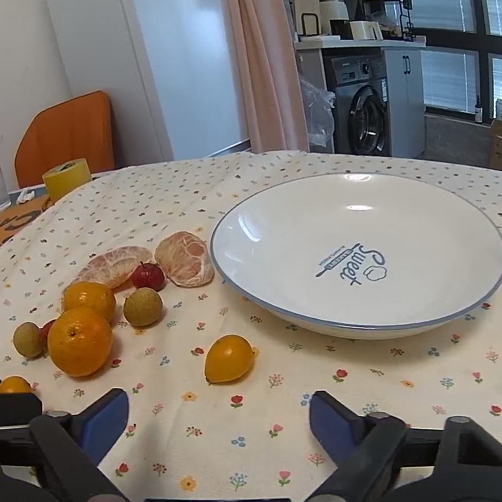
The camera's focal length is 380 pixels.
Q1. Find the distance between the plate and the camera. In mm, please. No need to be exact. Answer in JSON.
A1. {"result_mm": 225}

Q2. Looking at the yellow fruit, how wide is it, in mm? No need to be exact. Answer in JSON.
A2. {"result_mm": 27}

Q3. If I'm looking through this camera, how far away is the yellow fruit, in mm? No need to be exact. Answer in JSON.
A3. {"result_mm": 200}

